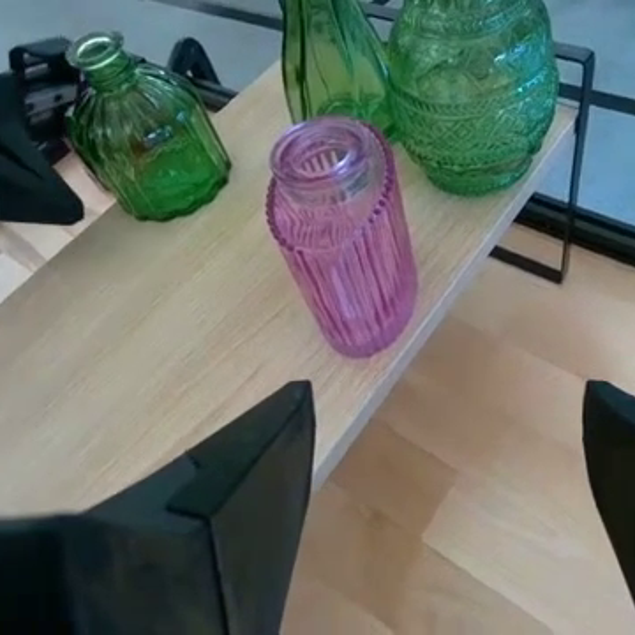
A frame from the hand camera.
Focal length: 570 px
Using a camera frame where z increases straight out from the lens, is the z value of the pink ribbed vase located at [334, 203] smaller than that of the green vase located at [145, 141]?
yes
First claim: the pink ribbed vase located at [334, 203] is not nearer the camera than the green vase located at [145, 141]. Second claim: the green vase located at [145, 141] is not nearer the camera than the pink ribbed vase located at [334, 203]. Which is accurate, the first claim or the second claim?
the second claim
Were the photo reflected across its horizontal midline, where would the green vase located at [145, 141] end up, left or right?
left
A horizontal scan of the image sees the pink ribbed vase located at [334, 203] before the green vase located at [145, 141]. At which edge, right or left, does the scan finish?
left
